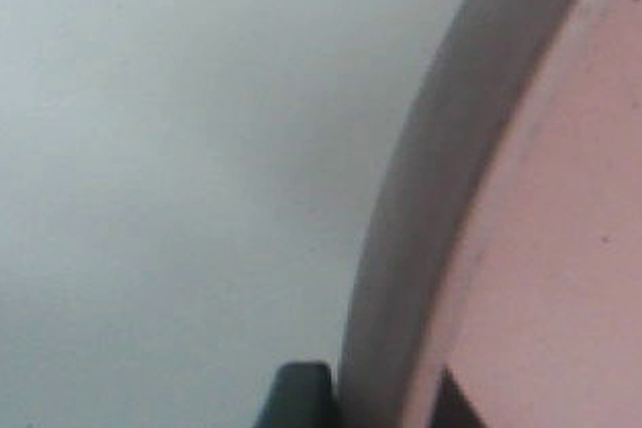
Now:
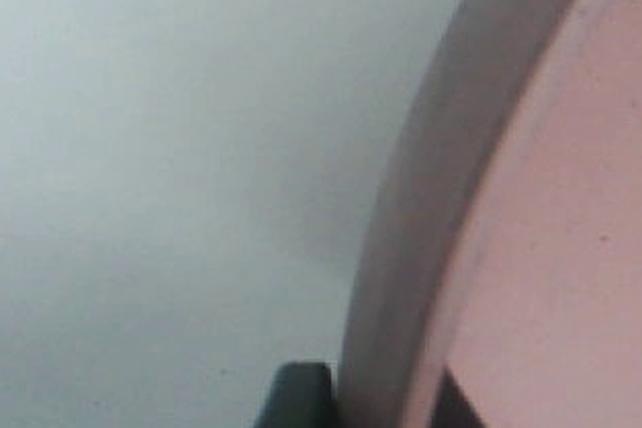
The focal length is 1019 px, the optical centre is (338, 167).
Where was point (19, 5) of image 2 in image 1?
out of view
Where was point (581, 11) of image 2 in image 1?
moved
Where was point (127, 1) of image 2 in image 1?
out of view
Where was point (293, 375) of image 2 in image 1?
on the gripper
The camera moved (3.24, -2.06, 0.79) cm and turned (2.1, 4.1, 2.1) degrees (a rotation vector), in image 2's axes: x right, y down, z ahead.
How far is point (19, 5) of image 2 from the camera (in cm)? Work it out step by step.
Match in image 1: out of view, so can't triangulate
Depth by eye ≈ 19.0 cm
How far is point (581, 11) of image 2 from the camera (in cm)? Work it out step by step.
Match in image 1: it moved, so can't triangulate
Depth by eye ≈ 7.9 cm
